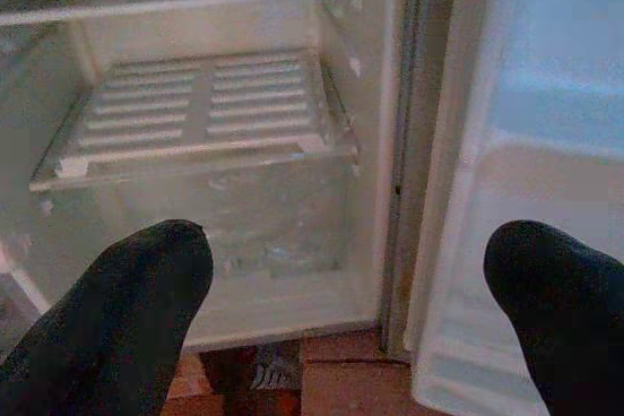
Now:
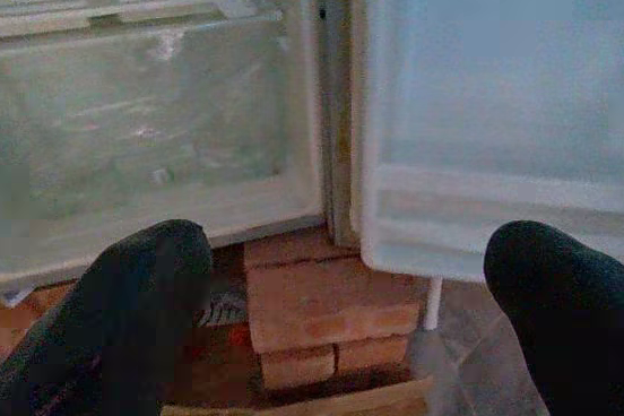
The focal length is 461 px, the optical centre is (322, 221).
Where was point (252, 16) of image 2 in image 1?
[329, 152]
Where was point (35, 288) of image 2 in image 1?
hidden
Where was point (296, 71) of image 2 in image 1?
[366, 204]
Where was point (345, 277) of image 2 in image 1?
[392, 385]
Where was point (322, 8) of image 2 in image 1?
[398, 185]
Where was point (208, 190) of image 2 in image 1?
[272, 281]
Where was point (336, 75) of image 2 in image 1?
[405, 238]
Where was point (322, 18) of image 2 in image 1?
[397, 193]
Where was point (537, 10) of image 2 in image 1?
[607, 222]
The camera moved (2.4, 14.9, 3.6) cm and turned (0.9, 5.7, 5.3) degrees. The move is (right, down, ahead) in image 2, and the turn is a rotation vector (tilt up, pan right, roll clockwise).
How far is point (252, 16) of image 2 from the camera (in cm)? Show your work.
Same point in image 1: (329, 152)
Lens distortion: small
Without the rotation = (329, 152) rotated by (-0.9, -5.7, -5.3) degrees = (277, 161)
Parallax in y = 161 − 16 = 145 px
Pixels from centre = 161 − 221 = -60 px
Depth = (focal length × move down − pixels from centre × move ahead) / parallax = (461 × 14.9 − (-60) × 3.6) / 145 = (6868.9 − (-216)) / 145 = 7084.9 / 145 = 48.9 cm
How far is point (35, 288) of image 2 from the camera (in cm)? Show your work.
Same point in image 1: hidden, so can't triangulate
Depth by eye ≈ 56.1 cm
